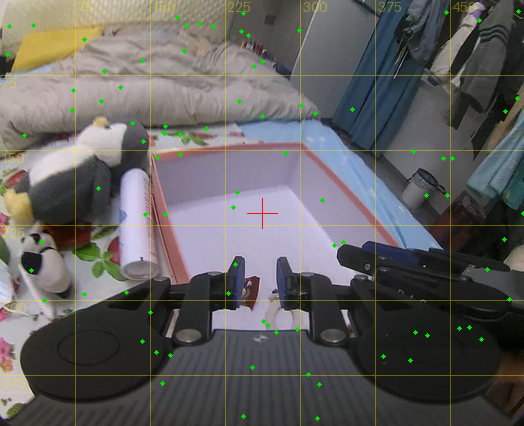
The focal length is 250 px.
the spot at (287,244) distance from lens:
18 inches
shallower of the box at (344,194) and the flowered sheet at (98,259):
The flowered sheet
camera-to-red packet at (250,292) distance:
13 inches
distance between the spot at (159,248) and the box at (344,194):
13 inches
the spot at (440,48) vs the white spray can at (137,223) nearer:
The white spray can at (137,223)
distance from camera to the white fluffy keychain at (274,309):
13 inches
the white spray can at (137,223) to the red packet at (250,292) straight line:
8 inches
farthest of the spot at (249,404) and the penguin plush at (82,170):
The penguin plush at (82,170)
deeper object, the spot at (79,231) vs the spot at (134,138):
The spot at (134,138)
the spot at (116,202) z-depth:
16 inches
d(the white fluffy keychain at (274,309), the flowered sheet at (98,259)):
11 inches
